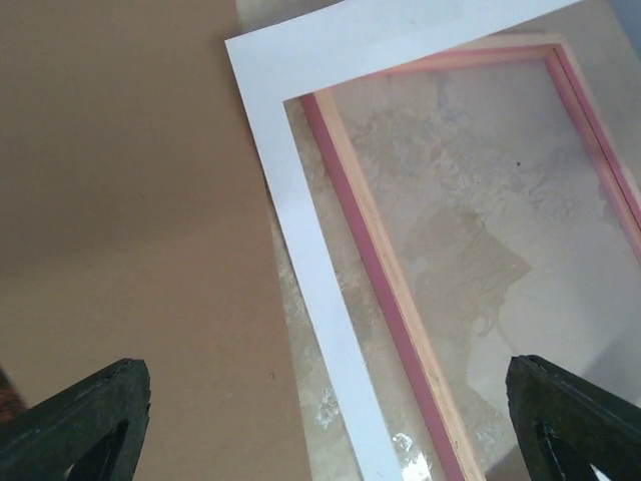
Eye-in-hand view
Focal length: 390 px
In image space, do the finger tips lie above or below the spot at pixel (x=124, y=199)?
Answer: below
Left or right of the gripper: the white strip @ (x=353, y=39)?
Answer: right
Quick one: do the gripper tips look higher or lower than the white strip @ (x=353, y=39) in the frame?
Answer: lower
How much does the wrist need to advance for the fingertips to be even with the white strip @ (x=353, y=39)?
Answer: 217 mm
